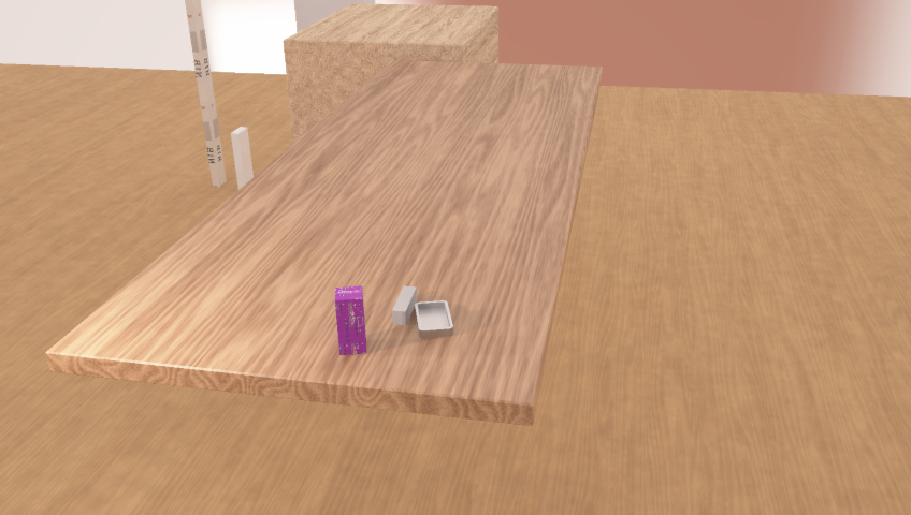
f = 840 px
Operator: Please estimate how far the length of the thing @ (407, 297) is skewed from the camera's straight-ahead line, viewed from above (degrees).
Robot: 10
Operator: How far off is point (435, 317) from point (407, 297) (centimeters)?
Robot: 4.5
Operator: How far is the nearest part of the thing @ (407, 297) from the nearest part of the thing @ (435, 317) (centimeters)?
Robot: 0.4
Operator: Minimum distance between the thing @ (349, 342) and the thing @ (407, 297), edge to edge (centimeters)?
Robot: 4.7
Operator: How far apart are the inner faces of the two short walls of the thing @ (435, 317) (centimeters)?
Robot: 6.5
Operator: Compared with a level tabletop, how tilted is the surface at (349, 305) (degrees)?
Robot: 89
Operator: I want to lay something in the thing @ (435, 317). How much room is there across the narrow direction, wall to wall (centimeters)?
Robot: 3.5
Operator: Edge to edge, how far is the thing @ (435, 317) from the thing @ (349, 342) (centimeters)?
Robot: 6.4
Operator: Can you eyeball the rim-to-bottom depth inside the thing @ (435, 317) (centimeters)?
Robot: 0.8
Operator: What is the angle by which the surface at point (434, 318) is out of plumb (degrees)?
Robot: 90
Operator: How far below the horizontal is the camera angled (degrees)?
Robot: 26
